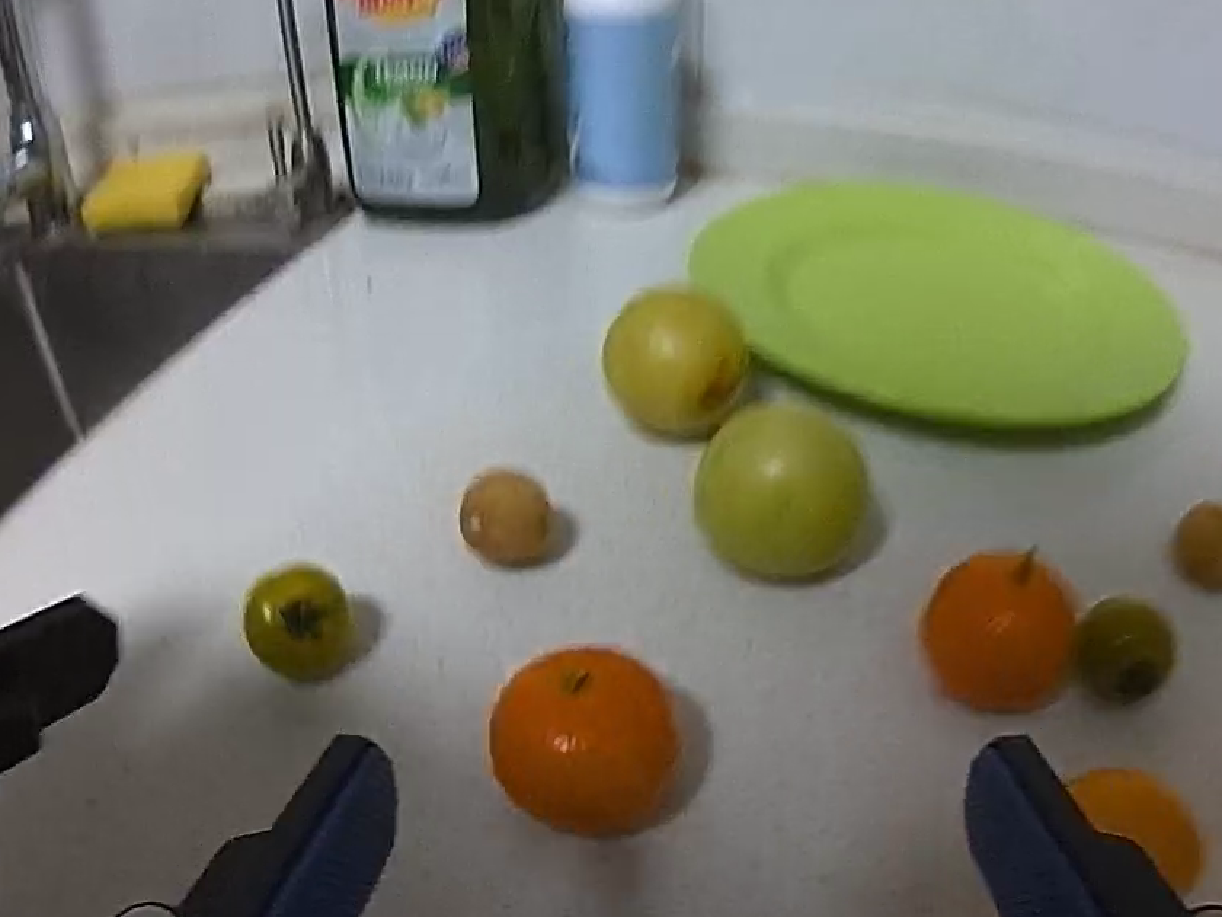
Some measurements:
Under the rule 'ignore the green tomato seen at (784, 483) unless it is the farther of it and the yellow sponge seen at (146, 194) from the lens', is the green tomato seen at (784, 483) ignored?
Yes
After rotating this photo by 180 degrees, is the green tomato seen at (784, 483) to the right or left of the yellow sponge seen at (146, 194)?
Left
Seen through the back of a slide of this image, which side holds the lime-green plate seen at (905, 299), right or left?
Left
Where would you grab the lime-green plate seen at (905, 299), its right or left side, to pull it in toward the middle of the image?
Left
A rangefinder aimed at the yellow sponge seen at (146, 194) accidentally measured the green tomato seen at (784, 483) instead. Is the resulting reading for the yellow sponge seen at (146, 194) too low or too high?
Too low
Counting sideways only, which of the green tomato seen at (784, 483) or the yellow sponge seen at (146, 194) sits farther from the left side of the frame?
The green tomato
